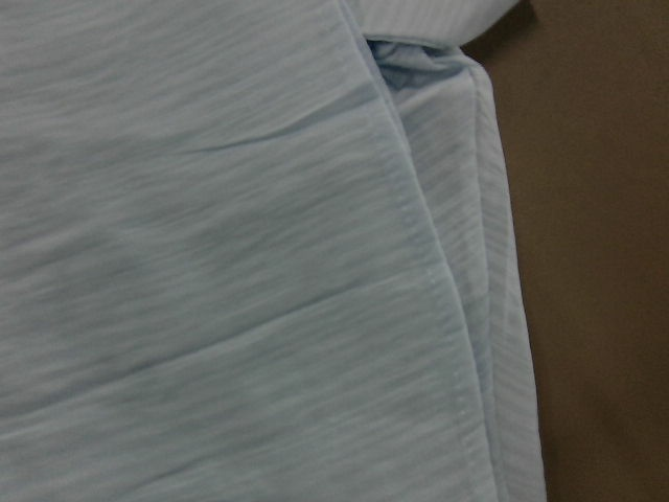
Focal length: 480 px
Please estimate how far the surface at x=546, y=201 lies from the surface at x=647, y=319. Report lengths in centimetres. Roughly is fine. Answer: 5 cm
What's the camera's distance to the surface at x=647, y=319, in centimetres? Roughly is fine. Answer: 15 cm
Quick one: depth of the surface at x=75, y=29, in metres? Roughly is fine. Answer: 0.17 m
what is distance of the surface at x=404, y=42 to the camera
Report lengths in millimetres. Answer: 160 mm
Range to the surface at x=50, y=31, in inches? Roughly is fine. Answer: 7 in
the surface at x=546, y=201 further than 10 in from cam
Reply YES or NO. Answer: NO
